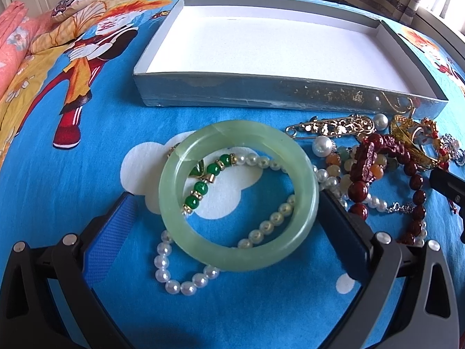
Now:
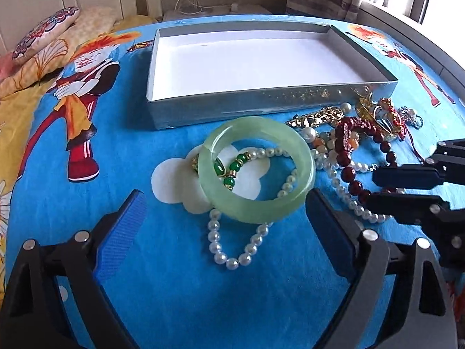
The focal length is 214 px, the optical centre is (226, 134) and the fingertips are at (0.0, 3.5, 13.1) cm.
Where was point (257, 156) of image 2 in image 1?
[246, 162]
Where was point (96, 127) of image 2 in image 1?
[92, 94]
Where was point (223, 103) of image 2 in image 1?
[228, 86]
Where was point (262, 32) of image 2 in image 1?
[304, 14]
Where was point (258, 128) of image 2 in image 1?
[252, 136]
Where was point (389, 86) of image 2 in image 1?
[437, 106]
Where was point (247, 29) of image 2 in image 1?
[286, 8]
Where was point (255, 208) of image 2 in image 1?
[207, 249]
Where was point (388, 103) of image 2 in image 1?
[432, 126]
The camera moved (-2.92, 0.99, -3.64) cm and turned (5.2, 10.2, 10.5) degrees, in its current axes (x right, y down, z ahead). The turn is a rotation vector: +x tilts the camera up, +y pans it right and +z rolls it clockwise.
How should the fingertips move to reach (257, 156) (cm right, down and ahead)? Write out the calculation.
In image 1: (246, 162)
Lens distortion: small
Without the rotation = (246, 162) rotated by (-5.2, -10.2, -10.5) degrees = (215, 181)
Shift in x = 215 - 257 = -42 px
Pixels from centre = 215 - 226 = -11 px
Depth = (focal length * move right - pixels from centre * move ahead) / shift = (214 * (-2.92) - (-11) * (-3.64)) / (-42) = (-624.88 - 40.04) / (-42) = -664.92 / (-42) = 15.8 cm
Right of the camera = (x - centre x) * depth / focal length = (257 - 226) * 15.8 / 214 = 2.3 cm
Down from the camera = (y - centre y) * depth / focal length = (156 - 134) * 15.8 / 214 = 1.6 cm
From the fingertips = (right, down, depth) - fingertips = (2.3, 1.6, 15.8) - (0.0, 3.5, 13.1) = (2.3, -1.9, 2.7) cm
Between the fingers? no
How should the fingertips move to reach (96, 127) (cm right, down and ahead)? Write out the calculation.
In image 1: (92, 94)
Lens distortion: too large to triangulate
Depth by eye ~ 18.3 cm
Right of the camera ~ -12.9 cm
Down from the camera ~ -0.7 cm
From the fingertips = (right, down, depth) - fingertips = (-12.9, -0.7, 18.3) - (0.0, 3.5, 13.1) = (-12.9, -4.2, 5.2) cm
Between the fingers? no
